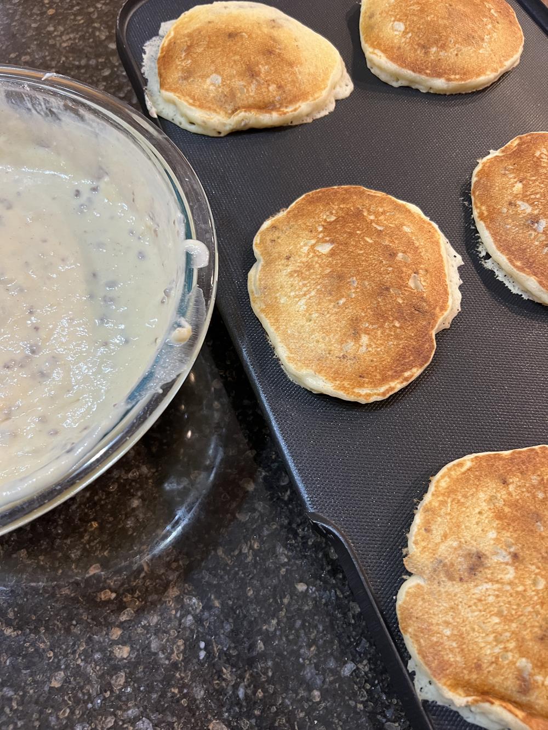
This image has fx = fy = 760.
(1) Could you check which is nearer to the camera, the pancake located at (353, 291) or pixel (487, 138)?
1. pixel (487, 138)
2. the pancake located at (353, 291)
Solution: 2
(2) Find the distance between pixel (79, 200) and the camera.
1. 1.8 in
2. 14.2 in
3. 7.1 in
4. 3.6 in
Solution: 2
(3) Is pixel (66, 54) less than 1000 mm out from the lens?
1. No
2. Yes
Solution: 2
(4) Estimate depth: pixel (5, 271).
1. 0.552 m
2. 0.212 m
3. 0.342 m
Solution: 3
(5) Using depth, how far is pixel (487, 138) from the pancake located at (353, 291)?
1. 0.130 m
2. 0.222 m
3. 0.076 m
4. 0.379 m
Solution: 1
